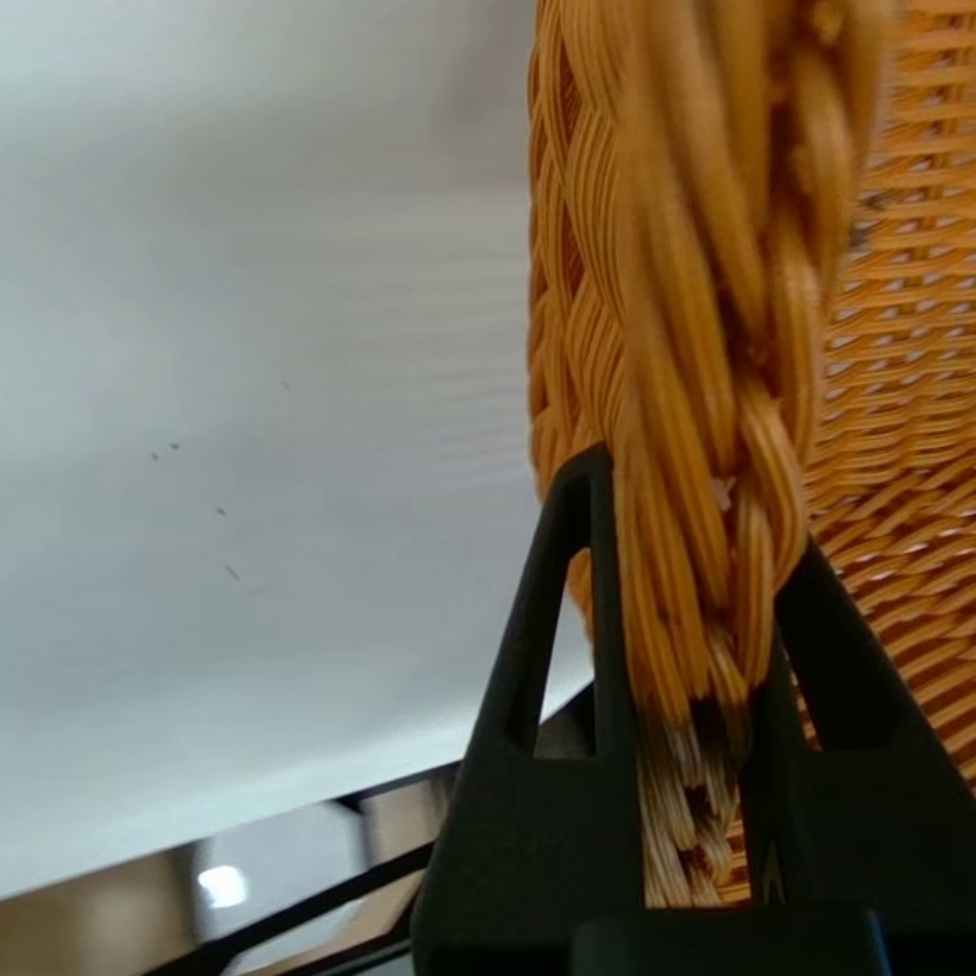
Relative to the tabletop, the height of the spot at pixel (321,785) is 0 inches.
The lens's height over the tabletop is 8 inches.
